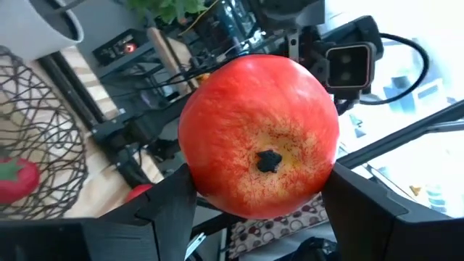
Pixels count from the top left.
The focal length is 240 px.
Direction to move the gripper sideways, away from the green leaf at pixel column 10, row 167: right.
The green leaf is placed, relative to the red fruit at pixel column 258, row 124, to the left in this shot.
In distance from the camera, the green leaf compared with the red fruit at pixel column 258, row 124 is farther.
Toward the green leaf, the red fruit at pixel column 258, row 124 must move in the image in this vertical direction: down.
